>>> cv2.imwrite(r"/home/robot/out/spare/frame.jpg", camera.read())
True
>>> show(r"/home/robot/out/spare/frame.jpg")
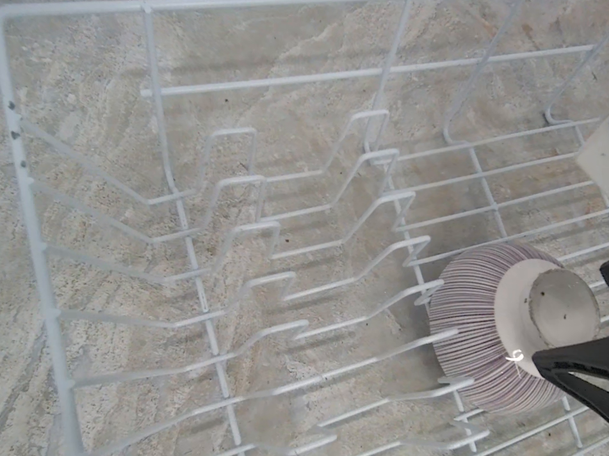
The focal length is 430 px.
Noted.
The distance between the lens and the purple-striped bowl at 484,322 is 253 mm.
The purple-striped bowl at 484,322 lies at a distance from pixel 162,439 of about 208 mm.
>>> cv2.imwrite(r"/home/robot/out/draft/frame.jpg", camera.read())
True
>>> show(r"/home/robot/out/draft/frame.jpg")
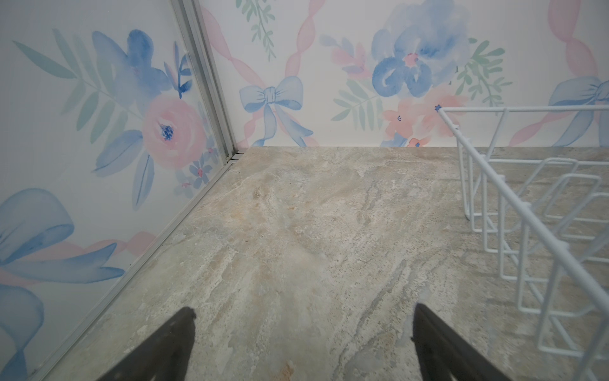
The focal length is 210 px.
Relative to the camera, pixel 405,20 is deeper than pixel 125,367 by 284 mm.
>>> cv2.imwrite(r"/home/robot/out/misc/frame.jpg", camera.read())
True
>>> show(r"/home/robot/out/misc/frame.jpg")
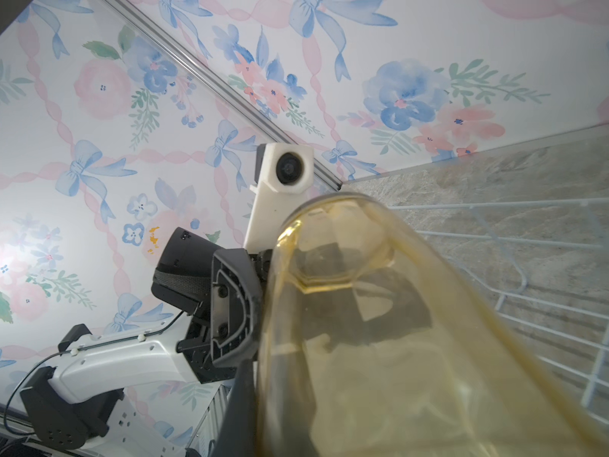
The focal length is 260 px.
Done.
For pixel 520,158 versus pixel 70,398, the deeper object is pixel 520,158.
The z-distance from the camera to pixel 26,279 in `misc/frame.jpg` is 543 mm.
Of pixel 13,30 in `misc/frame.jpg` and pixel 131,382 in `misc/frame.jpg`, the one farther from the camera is pixel 13,30 in `misc/frame.jpg`.
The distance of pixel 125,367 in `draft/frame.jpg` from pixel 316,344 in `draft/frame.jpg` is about 144 mm.
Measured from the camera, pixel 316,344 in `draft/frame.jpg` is 174 mm away.
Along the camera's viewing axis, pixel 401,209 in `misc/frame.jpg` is 573 mm out.
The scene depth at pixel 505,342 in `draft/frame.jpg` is 162 mm.
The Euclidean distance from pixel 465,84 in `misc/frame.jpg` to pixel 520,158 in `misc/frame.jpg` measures 129 mm.
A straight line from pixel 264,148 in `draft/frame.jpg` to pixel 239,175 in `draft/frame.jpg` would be 110 mm long.
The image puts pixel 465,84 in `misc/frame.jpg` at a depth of 430 mm.
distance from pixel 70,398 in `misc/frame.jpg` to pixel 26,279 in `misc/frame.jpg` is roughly 490 mm
